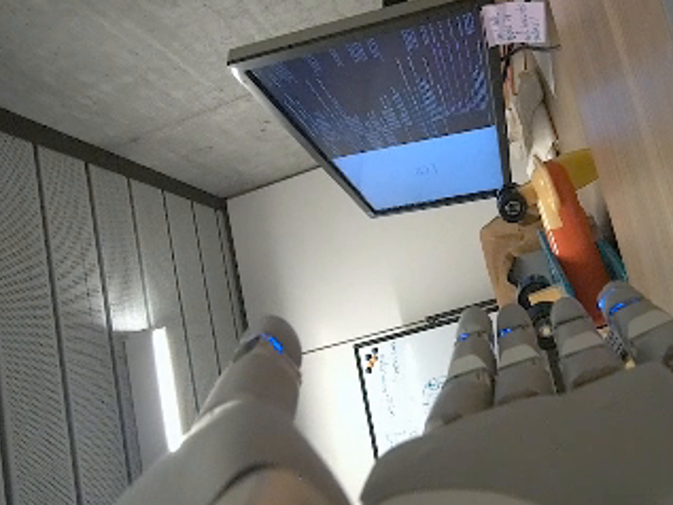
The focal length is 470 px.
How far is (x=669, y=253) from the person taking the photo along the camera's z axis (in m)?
0.33

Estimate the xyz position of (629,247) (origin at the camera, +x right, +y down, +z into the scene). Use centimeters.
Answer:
(29.0, -0.5, 42.7)

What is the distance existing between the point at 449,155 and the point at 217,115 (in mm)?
1282

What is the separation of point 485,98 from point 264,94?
0.35 m

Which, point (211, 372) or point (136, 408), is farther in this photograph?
point (211, 372)

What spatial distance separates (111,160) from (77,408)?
0.92m

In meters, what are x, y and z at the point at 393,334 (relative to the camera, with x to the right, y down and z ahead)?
(0.273, 0.348, 2.133)

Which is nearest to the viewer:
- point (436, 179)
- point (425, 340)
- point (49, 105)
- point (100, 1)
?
point (436, 179)

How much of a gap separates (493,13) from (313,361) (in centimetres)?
208.9

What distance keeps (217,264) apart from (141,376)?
2.659ft

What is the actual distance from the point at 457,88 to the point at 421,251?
1.60m

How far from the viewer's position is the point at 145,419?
1828 mm

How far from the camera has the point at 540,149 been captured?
37.28 inches

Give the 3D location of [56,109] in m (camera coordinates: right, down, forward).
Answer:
(-0.917, -0.435, 1.770)

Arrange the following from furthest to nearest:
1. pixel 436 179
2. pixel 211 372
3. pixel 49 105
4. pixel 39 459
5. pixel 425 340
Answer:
1. pixel 211 372
2. pixel 425 340
3. pixel 49 105
4. pixel 39 459
5. pixel 436 179

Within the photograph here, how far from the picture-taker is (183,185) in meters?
2.49

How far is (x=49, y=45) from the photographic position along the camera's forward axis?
1489 millimetres

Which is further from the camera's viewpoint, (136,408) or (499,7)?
(136,408)

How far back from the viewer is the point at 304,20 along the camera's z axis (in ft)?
5.08

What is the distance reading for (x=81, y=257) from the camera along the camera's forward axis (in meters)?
1.84

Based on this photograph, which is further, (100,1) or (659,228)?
(100,1)

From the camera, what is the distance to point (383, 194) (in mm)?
1119

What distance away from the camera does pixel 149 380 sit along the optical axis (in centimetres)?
184.7
